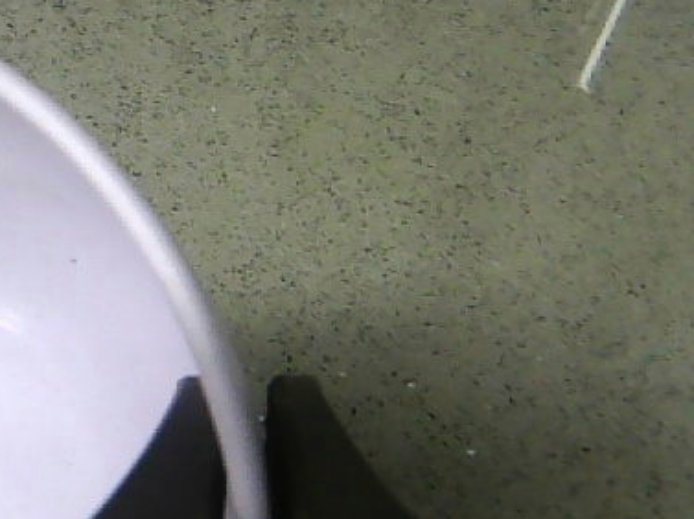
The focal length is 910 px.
1. What's the range from the camera to the spot at (x=148, y=15)? Roughly is fine. Tell me briefly.
It's about 436 millimetres away.
2. Is the spot at (x=78, y=52) out past 900 millimetres from the camera?
nope
3. Distance, the spot at (x=687, y=210) to the spot at (x=624, y=105)? Roughly is fine. Tell me briefly.
About 57 millimetres, straight-line.
4. How far is the spot at (x=483, y=516) from me, looking through this camera? Roughly is fine. Tell me briefly.
Somewhere near 358 millimetres.
5. So how far away from us is the spot at (x=624, y=105) in this picture? Roughly is fine. Tell me briefly.
That's 437 millimetres.
